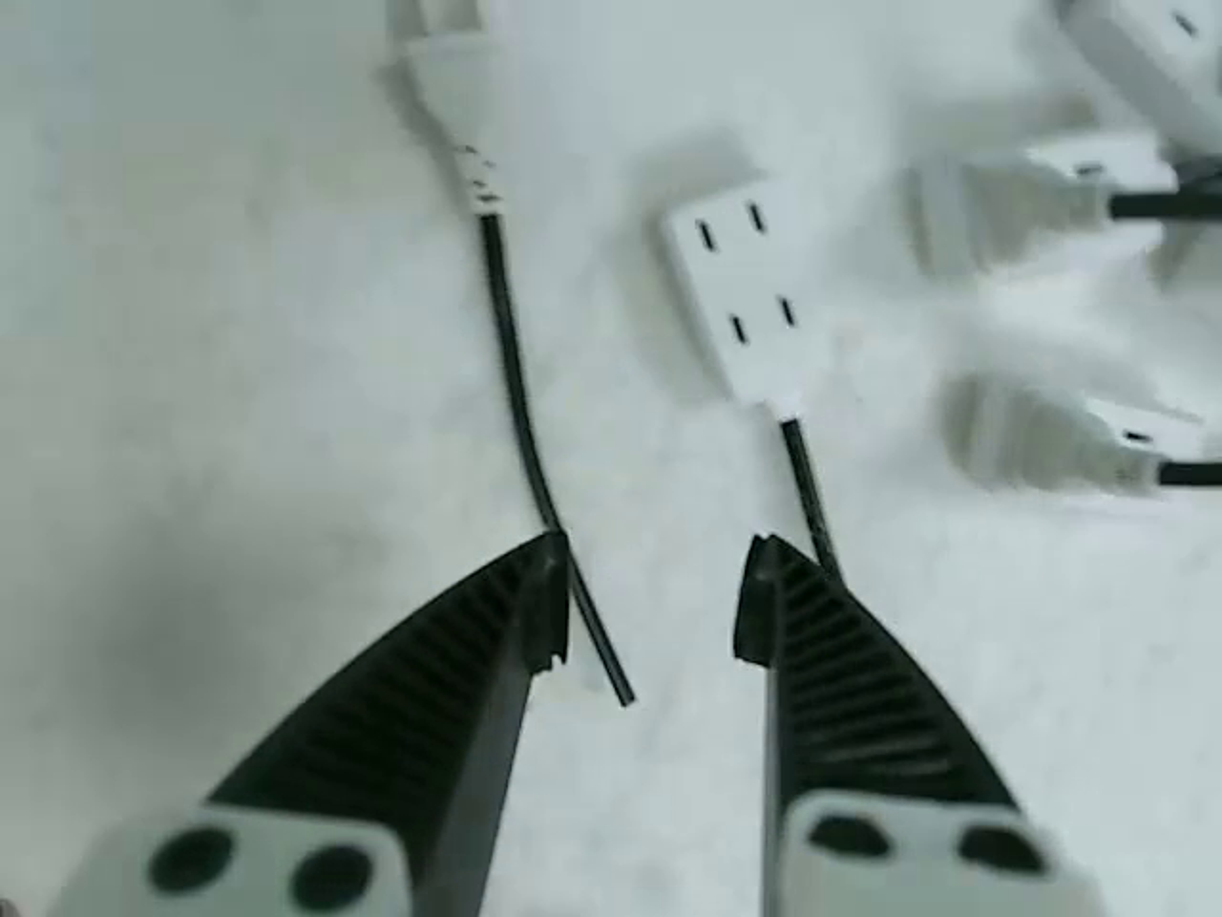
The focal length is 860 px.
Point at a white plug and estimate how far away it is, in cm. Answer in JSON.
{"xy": [1012, 211], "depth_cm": 20.2}
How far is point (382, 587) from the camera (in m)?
0.236
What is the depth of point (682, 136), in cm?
21.5
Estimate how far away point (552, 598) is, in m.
0.128
